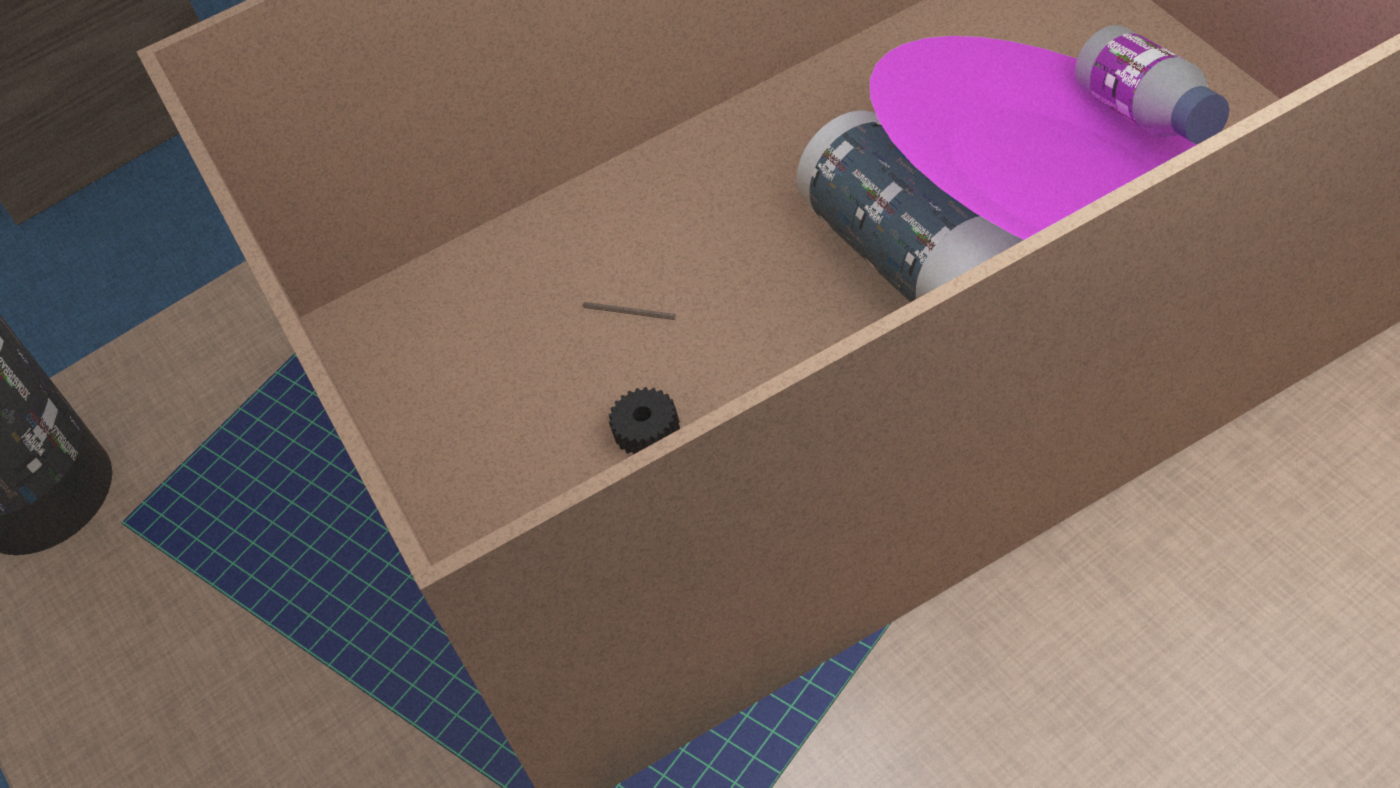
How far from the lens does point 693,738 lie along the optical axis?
2.632 feet

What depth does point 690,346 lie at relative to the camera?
0.955 meters

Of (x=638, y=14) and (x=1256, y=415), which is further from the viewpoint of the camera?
(x=638, y=14)

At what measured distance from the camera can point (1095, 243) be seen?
2.260 ft

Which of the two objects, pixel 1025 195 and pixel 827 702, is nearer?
pixel 827 702

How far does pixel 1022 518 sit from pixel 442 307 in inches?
15.43

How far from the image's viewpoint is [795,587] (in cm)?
75.4

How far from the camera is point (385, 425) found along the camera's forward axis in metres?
0.957

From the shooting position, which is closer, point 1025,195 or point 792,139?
point 1025,195

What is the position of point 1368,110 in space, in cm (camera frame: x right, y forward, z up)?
(30.0, 72.7, 12.7)

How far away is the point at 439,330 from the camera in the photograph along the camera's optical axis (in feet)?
3.269

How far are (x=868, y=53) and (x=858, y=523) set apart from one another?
0.449 m

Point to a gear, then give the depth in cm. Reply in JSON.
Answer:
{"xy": [643, 419], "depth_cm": 92.4}

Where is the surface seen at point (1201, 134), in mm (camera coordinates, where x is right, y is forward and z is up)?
(284, 917, 147)

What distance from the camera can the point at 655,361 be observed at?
95.3cm

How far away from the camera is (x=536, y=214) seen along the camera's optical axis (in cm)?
104.5

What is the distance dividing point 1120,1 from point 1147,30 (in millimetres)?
34

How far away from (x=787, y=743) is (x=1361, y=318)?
38.0cm
